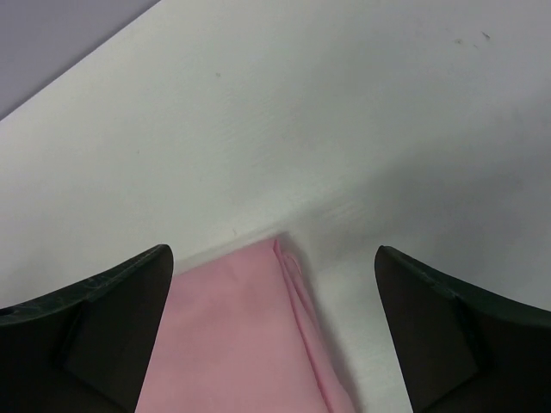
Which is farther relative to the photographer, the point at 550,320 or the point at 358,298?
the point at 358,298

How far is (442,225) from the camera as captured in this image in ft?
0.748

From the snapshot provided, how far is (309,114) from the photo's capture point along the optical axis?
10.06 inches

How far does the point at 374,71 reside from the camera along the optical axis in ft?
0.796

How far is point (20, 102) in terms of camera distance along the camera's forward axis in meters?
0.343

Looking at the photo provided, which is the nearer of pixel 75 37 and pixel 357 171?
pixel 357 171

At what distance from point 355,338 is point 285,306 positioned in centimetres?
5.5

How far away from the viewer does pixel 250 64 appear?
0.884 feet

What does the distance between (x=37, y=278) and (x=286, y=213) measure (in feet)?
0.855

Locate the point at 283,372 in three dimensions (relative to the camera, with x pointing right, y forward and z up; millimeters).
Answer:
(7, 253, -126)

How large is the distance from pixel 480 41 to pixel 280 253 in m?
0.200

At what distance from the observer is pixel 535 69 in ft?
0.703

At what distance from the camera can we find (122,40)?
305mm

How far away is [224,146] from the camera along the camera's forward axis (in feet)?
0.902

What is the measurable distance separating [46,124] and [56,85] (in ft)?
0.128

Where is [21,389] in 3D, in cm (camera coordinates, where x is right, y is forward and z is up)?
(-4.8, 6.4, -3.5)

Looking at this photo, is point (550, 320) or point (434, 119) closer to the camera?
point (550, 320)
